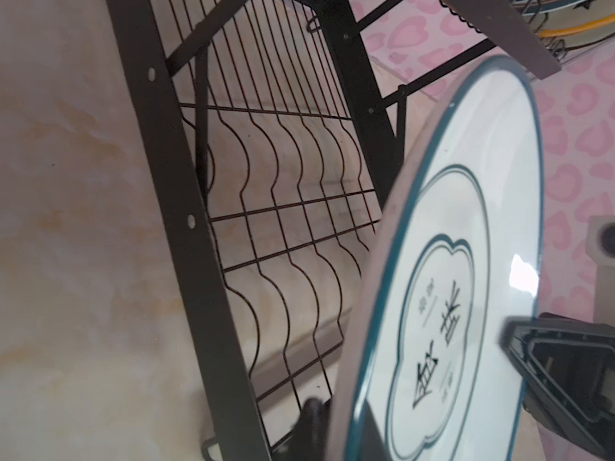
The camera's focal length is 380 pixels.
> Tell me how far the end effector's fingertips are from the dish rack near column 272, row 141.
About 0.308 m.
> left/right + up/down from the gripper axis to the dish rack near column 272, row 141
Left by 0.054 m; down by 0.031 m.
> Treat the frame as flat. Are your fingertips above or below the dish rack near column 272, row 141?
Below.
